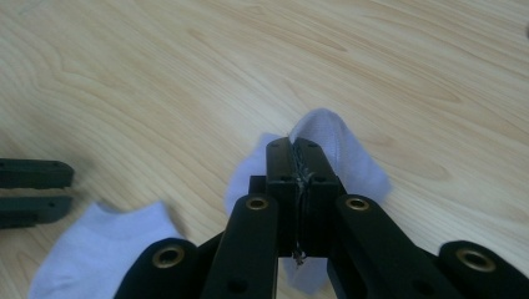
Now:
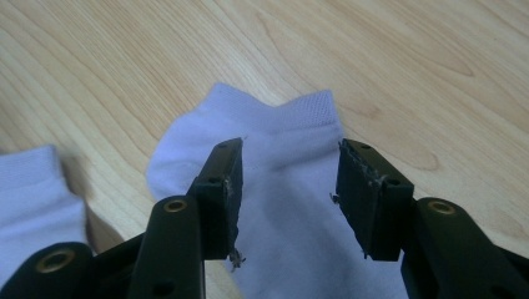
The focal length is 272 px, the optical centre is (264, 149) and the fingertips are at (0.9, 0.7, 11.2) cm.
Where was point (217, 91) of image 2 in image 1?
[266, 139]
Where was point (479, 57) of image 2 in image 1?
[462, 87]
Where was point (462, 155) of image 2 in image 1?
[464, 163]
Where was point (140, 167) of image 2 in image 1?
[220, 208]
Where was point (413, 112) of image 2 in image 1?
[419, 136]
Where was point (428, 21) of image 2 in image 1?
[416, 66]
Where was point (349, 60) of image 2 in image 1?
[362, 105]
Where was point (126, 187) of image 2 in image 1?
[214, 224]
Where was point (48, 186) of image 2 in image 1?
[163, 230]
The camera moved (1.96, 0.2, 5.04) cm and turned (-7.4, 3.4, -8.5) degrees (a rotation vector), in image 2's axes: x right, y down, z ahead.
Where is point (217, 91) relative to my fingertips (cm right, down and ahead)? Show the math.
Same point in image 1: (266, 139)
Lens distortion: small
Without the rotation = (266, 139) rotated by (7.4, -3.4, 8.5) degrees = (254, 103)
Parallax in x = 254 - 217 = 37 px
Pixels from centre = 254 - 264 = -10 px
Depth = (focal length * move right - pixels from centre * move ahead) / parallax = (272 * 1.96 - (-10) * 5.04) / 37 = (533.12 - (-50.4)) / 37 = 583.52 / 37 = 15.8 cm
Right of the camera = (x - centre x) * depth / focal length = (217 - 264) * 15.8 / 272 = -2.7 cm
Down from the camera = (y - centre y) * depth / focal length = (91 - 149) * 15.8 / 272 = -3.4 cm
From the fingertips = (right, down, depth) - fingertips = (-2.7, -3.4, 15.8) - (0.9, 0.7, 11.2) = (-3.6, -4.1, 4.6) cm
Would the fingertips close on that exact spot? no
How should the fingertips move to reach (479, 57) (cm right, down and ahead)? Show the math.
Same point in image 1: (462, 87)
Lens distortion: small
Without the rotation = (462, 87) rotated by (7.4, -3.4, 8.5) degrees = (453, 81)
Parallax in x = 453 - 479 = -26 px
Pixels from centre = 453 - 264 = 189 px
Depth = (focal length * move right - pixels from centre * move ahead) / parallax = (272 * 1.96 - 189 * 5.04) / (-26) = (533.12 - 952.56) / (-26) = -419.44 / (-26) = 16.1 cm
Right of the camera: about 12.9 cm
Down from the camera: about -5.5 cm
From the fingertips = (right, down, depth) - fingertips = (12.9, -5.5, 16.1) - (0.9, 0.7, 11.2) = (12.0, -6.2, 4.9) cm
Would the fingertips close on that exact spot? no
